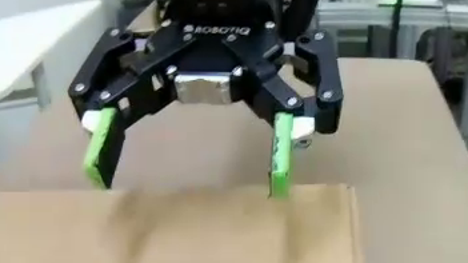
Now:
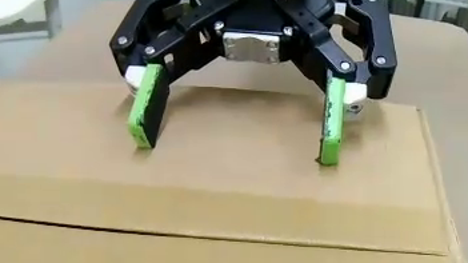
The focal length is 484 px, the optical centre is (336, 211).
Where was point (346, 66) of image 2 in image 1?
moved
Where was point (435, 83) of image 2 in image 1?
[393, 129]
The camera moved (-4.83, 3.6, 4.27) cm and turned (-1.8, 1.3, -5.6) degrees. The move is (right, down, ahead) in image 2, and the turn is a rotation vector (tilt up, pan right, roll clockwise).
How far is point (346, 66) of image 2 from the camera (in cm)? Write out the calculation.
Match in image 1: it moved, so can't triangulate
Depth by eye ≈ 23.3 cm
